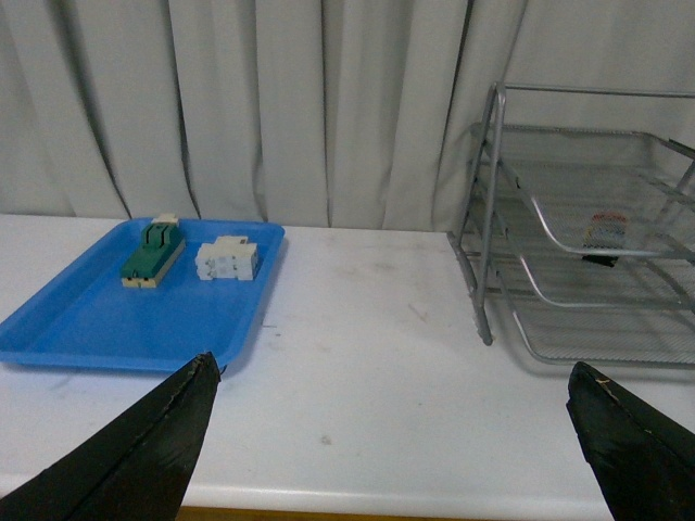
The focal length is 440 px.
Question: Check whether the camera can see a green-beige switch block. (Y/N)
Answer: Y

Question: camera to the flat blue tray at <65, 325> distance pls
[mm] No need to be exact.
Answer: 511

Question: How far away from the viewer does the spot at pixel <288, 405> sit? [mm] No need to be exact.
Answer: 419

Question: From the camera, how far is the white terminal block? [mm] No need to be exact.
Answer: 592

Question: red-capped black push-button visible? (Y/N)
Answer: N

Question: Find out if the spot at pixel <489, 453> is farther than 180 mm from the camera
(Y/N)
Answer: Y

